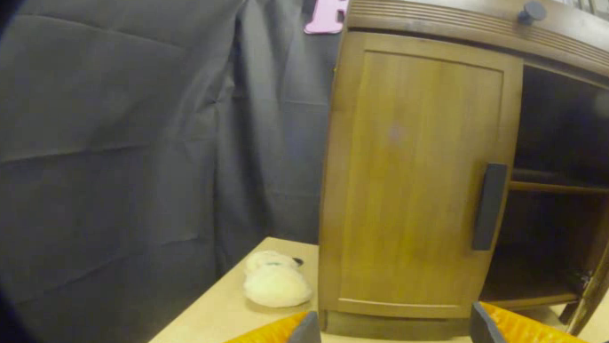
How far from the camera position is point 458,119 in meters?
0.251

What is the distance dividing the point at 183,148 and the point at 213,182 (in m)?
0.175

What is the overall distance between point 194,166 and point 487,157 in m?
0.841

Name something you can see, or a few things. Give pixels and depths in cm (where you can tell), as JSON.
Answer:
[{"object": "small knob", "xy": [530, 12]}, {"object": "shelf board", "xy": [562, 187]}, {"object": "cream plush toy", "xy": [273, 283]}, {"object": "shoe cabinet", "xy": [428, 172], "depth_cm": 26.8}]

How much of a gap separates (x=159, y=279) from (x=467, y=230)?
857 millimetres

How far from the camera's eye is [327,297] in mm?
328

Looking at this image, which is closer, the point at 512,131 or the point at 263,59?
the point at 512,131

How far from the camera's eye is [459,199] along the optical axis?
267mm

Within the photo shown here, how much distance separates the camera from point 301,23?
81.8 centimetres

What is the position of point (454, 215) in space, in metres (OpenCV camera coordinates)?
(0.159, 0.056, 0.272)

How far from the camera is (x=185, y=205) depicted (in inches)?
33.95

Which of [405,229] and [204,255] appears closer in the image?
[405,229]

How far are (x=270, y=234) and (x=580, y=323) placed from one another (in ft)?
2.930

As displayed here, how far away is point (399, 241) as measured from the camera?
292mm

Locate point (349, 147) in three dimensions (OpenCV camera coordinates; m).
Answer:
(0.045, -0.027, 0.284)

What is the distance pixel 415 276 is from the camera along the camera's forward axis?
29.6 cm

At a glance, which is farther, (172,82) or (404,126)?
(172,82)

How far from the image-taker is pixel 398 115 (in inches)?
10.43
